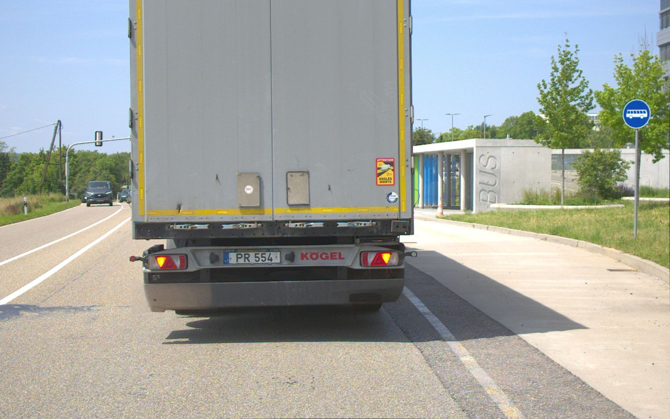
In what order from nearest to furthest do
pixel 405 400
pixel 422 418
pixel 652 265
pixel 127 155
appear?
pixel 422 418
pixel 405 400
pixel 127 155
pixel 652 265

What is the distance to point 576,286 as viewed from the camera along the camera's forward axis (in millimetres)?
16893

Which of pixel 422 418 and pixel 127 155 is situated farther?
pixel 127 155

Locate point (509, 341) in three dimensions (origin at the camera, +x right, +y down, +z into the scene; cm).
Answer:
(166, 128, 1125)

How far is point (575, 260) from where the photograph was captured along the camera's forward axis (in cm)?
2229

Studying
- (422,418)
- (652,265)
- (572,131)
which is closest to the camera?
(422,418)

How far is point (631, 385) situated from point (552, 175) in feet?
137

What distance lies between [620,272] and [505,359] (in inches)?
402

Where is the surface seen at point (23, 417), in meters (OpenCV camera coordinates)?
(-2.00, 1.36, 7.73)

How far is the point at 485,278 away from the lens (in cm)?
1817

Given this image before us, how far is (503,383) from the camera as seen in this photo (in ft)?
29.5

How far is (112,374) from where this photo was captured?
9394mm

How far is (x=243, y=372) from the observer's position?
32.0 feet

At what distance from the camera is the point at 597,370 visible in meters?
9.47

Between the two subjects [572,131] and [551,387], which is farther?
[572,131]

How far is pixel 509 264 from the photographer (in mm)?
21524

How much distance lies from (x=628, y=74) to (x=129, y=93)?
27.2 meters

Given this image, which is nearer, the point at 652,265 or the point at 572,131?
the point at 652,265

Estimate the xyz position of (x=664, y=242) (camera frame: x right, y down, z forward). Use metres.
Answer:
(6.25, 0.69, 22.49)

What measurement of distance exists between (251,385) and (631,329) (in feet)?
16.2

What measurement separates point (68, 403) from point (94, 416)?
526 mm

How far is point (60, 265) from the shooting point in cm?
2183

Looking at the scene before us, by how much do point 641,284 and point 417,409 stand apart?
10226 mm
